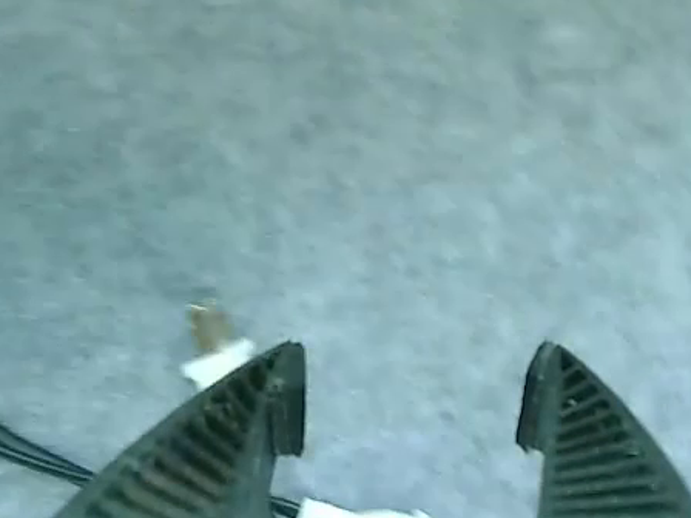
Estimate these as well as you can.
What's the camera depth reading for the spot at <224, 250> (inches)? 9.0 inches
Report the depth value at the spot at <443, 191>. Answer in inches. 9.1 inches
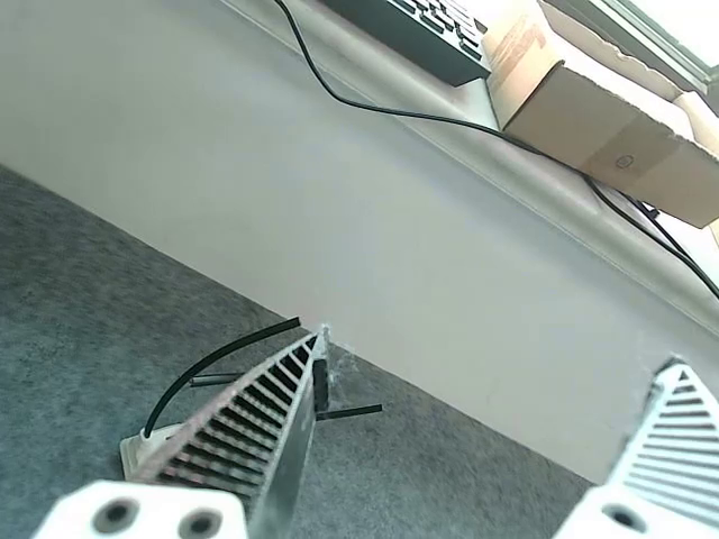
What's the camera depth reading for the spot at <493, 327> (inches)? 17.0 inches
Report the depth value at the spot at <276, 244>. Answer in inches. 16.6 inches
